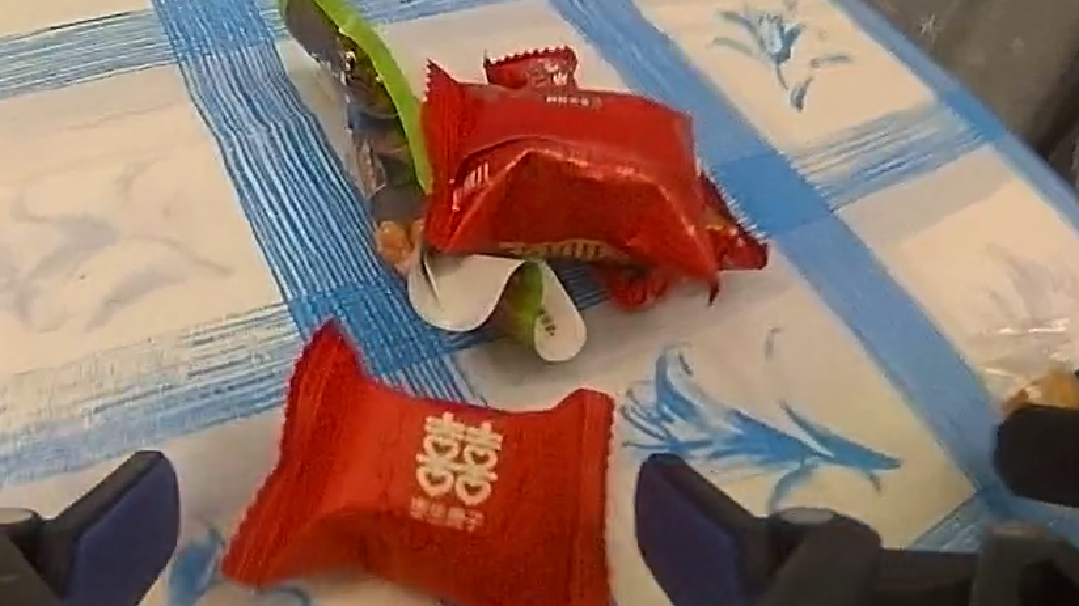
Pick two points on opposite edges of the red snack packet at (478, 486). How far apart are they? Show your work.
Physical size ≈ 5.7 cm
Endpoints: (280, 451), (604, 509)
Size in the image = √((604 - 280)² + (509 - 451)²) = 329 px
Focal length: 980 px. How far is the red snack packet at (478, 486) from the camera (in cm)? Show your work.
Depth = focal length × physical size / size in the image = 980 × 5.7 / 329 = 17.0 cm
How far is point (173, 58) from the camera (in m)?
0.259
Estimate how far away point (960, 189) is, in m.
0.272
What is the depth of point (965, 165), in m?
0.281
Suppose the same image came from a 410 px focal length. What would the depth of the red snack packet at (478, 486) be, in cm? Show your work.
Depth = focal length × physical size / size in the image = 410 × 5.7 / 329 = 7.1 cm
